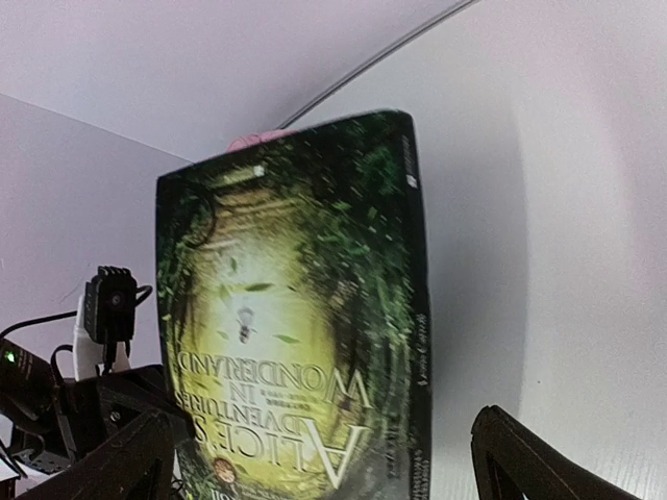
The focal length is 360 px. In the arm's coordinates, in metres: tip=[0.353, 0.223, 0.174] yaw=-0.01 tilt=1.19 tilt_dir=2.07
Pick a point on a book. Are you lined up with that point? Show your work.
Book: at (295, 315)
Going straight down, the gripper lands at: (538, 405)
Offset right in the image ~ -0.043 m
Offset up in the image ~ 0.049 m
Image right, in the arm's axes = (cos(yaw), sin(yaw)) = (cos(-0.01), sin(-0.01)) = (1.000, -0.010)
Image up, in the arm's axes = (-sin(yaw), cos(yaw)) = (0.010, 1.000)
Move = offset right * image right + offset up * image up = -0.043 * (1.000, -0.010) + 0.049 * (0.010, 1.000) = (-0.043, 0.049) m
Target = tip + move = (0.353, 0.223) + (-0.043, 0.049) = (0.310, 0.272) m
Distance to move = sqrt((-0.043)**2 + 0.049**2) = 0.065 m
Lined up (within 0.02 m)? 0.065 >= 0.02, so no
